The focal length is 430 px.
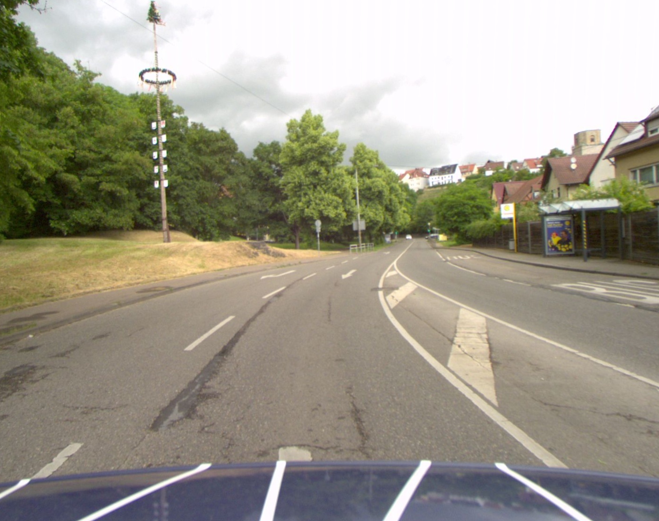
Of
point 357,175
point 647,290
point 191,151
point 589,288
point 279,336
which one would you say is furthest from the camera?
point 191,151

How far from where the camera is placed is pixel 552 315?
31.4 ft

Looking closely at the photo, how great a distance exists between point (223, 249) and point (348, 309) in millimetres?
18365

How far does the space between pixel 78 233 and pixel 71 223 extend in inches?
101

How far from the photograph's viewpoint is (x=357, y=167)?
61177 millimetres

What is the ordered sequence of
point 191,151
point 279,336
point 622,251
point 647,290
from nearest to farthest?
point 279,336, point 647,290, point 622,251, point 191,151

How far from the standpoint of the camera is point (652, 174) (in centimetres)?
3080

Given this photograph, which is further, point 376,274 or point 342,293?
point 376,274

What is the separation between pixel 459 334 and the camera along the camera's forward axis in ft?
25.5

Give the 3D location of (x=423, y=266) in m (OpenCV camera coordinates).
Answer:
(5.10, 0.30, 25.02)

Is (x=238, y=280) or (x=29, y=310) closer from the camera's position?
(x=29, y=310)

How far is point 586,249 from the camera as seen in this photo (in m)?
23.5

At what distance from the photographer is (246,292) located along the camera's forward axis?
14.3 meters

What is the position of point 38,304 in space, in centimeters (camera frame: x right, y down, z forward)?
(-776, 117, 1054)

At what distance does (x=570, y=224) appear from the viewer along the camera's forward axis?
78.1 feet

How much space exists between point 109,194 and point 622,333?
4034 cm

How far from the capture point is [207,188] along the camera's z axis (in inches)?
2241

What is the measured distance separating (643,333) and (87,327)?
10.3 m

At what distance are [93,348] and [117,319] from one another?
9.29 feet

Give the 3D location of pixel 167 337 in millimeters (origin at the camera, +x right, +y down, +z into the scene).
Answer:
(-2981, 1399, 7512)

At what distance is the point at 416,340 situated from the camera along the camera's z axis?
7.30 m

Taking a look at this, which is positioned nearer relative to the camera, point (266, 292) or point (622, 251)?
point (266, 292)

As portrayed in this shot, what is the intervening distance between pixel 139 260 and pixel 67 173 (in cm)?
2034
